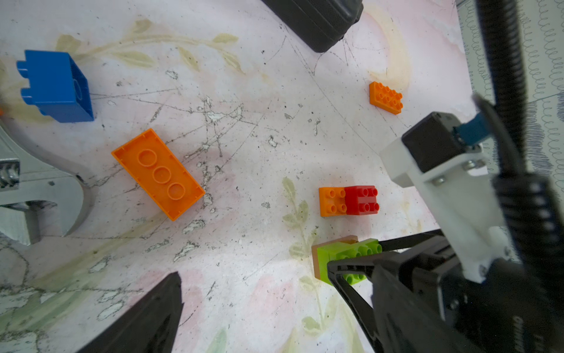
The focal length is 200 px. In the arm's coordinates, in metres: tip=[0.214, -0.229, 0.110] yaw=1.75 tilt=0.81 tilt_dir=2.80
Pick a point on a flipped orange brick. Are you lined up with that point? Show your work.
Flipped orange brick: at (158, 174)
Where the gripper would land if lowered straight down: (228, 253)
Gap right in the image ≈ -0.060 m
Gap up in the image ≈ 0.060 m
Image right, in the arm's axes = (cos(yaw), sin(yaw)) = (cos(1.75), sin(1.75)) = (-0.178, 0.984)
Image up, in the arm's axes = (-sin(yaw), cos(yaw)) = (-0.984, -0.178)
Move = gap right × image right + gap up × image up = -0.060 × (-0.178, 0.984) + 0.060 × (-0.984, -0.178) = (-0.048, -0.070) m
Goal = tip + move = (0.214, -0.229) + (-0.048, -0.070) = (0.166, -0.299) m
Length of the move = √((-0.048)² + (-0.070)²) = 0.085 m
Lined up (within 0.02 m)? 0.085 ≥ 0.02, so no
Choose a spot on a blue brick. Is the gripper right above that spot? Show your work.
Blue brick: at (55, 85)
Where the gripper would land if lowered straight down: (228, 253)
Gap right in the image ≈ -0.119 m
Gap up in the image ≈ 0.103 m
Image right, in the arm's axes = (cos(yaw), sin(yaw)) = (cos(1.75), sin(1.75)) = (-0.178, 0.984)
Image up, in the arm's axes = (-sin(yaw), cos(yaw)) = (-0.984, -0.178)
Move = gap right × image right + gap up × image up = -0.119 × (-0.178, 0.984) + 0.103 × (-0.984, -0.178) = (-0.080, -0.135) m
Goal = tip + move = (0.214, -0.229) + (-0.080, -0.135) = (0.134, -0.364) m
Length of the move = √((-0.080)² + (-0.135)²) = 0.157 m
Lined up (within 0.02 m)? 0.157 ≥ 0.02, so no
